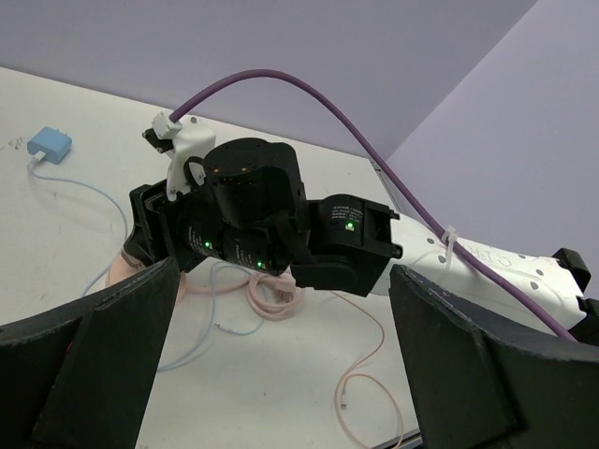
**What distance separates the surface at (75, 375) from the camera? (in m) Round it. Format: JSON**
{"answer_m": 0.08}

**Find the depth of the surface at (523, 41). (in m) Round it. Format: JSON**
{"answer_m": 0.85}

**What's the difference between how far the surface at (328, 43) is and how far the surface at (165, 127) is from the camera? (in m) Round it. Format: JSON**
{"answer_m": 0.44}

